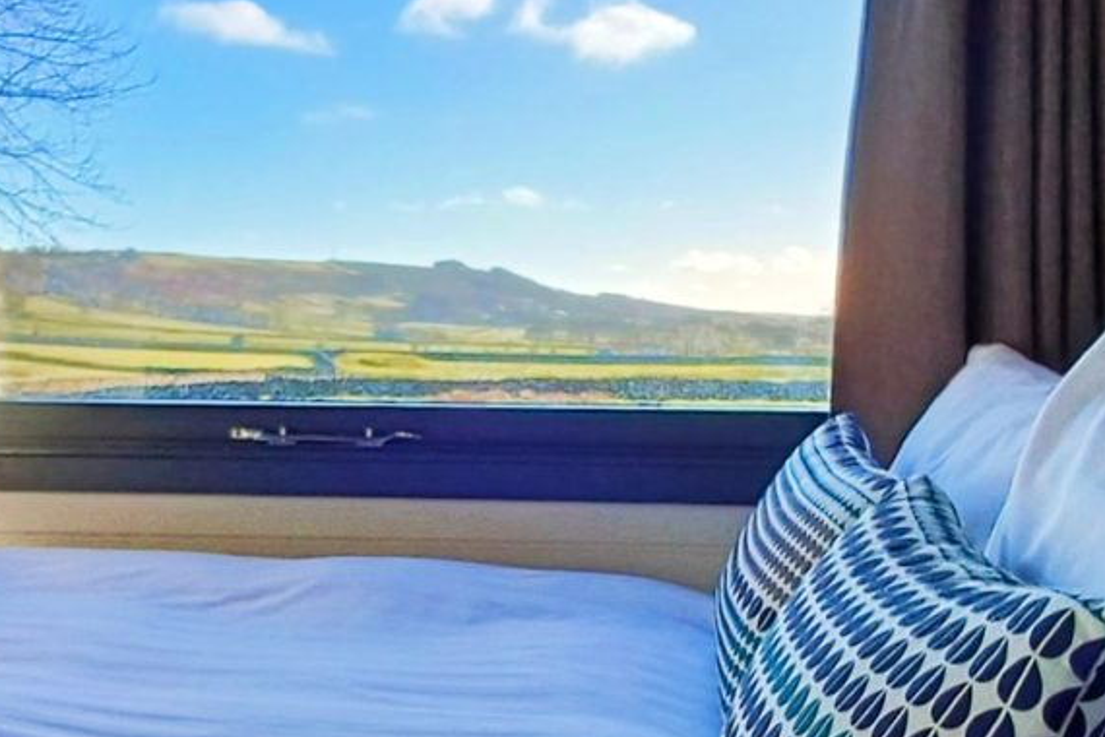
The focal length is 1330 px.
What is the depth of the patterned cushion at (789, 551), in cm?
134.1
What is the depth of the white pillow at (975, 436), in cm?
141.1
